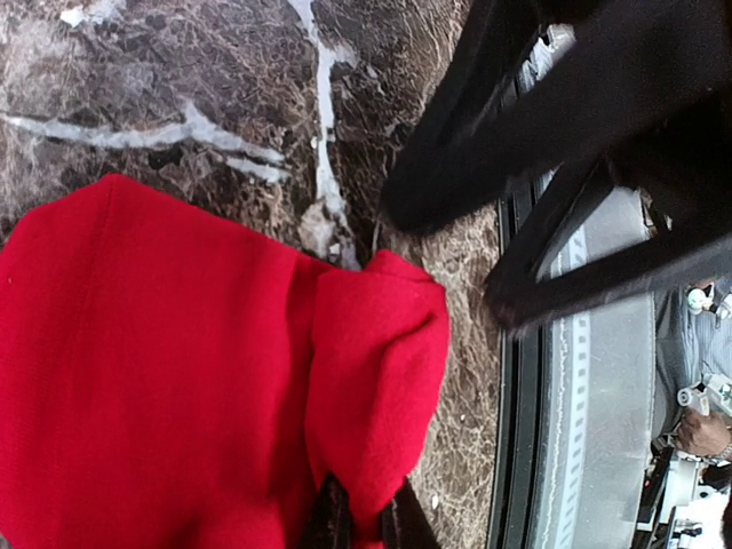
the depth at pixel <187, 447>? Roughly is fine.

About 7 cm

Give the depth of pixel <455, 262> relative to the camera. Roughly is fine.

About 15 cm

What's the depth of pixel <484, 101> in this frame? Roughly is fine.

About 7 cm

5 cm — is pixel <261, 494> closer than that to the camera?

No

Of the two, pixel <259, 103> and pixel <631, 436>, which is closest to the camera?

Pixel <259, 103>

depth from camera for pixel <414, 372>
Roughly is fine.

About 8 cm

